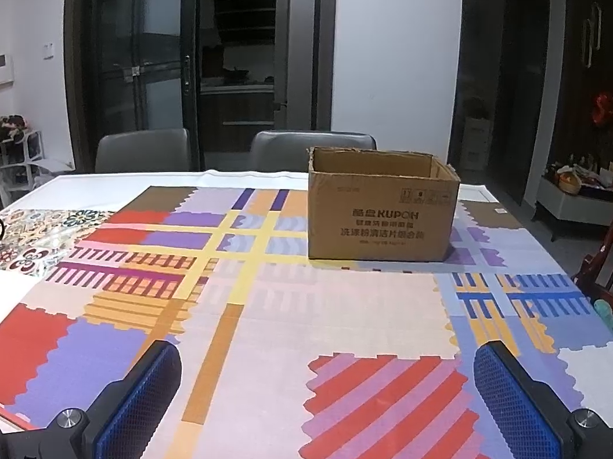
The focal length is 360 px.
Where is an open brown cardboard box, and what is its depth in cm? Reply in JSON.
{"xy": [381, 211], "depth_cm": 53.9}
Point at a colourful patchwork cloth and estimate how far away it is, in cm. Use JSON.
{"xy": [274, 312], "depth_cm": 46.4}
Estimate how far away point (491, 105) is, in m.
3.412
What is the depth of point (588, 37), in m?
1.784
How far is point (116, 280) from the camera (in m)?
0.502
